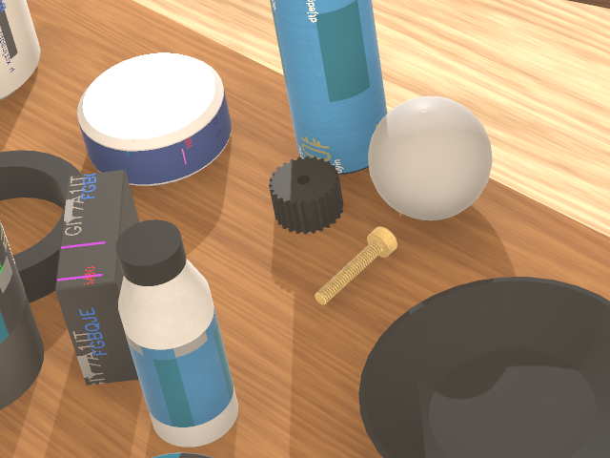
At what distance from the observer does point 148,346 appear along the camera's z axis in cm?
83.2

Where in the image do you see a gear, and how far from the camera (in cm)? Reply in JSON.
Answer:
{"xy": [306, 195], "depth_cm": 96.6}

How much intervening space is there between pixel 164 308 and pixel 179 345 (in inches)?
0.88

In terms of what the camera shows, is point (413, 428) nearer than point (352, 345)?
Yes

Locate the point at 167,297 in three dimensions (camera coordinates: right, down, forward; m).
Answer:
(-0.062, 0.031, 0.816)

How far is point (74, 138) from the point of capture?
106.4 centimetres

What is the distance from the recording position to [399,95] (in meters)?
2.127

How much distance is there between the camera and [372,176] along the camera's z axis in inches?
37.48

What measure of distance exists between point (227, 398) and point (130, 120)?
209 mm

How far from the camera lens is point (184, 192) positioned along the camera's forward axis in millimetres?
1016

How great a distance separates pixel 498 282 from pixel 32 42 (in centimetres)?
36.2

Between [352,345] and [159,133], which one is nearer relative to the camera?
[352,345]

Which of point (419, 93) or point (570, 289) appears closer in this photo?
point (570, 289)

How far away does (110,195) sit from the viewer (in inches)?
35.99

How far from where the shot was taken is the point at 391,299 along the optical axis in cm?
93.2

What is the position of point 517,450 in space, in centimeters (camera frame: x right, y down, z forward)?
(9.9, 10.4, 84.4)

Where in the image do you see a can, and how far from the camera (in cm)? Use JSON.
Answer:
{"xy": [155, 118], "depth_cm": 101.1}

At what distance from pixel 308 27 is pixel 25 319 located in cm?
20.8

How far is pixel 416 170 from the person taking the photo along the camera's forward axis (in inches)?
36.49
